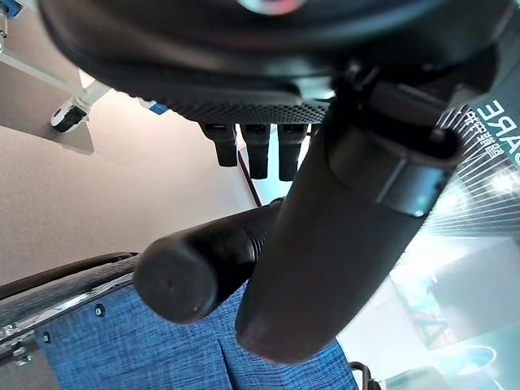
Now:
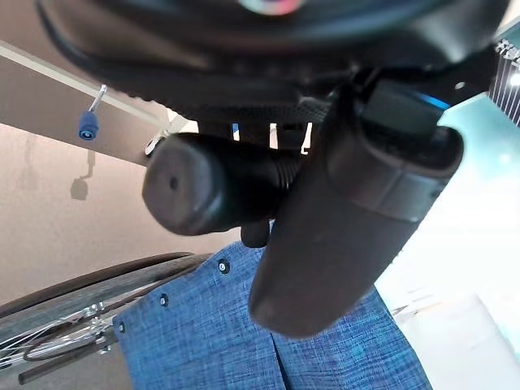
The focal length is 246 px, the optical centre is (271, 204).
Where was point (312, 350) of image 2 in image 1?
[260, 360]
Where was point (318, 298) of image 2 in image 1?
on the gripper
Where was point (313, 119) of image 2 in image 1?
on the gripper
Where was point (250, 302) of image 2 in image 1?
on the gripper
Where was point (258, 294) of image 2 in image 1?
on the gripper
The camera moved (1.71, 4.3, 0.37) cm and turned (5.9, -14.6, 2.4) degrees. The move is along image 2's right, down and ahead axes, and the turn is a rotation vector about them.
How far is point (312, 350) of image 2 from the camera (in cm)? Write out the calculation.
Same point in image 1: (260, 360)
Lens distortion: small
Without the rotation = (260, 360) rotated by (-5.9, 14.6, -2.4) degrees = (333, 402)
Disparity in y = 402 − 350 = 52 px
Pixels from centre = 402 − 204 = 198 px
Depth = (focal length × move down − pixels from centre × move ahead) / disparity = (246 × 4.3 − 198 × 0.37) / 52 = (1057.8 − 73.26) / 52 = 984.54 / 52 = 18.9 cm
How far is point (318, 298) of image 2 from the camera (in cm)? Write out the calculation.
Same point in image 1: it moves with the camera, so can't triangulate
Depth by eye ≈ 6.1 cm
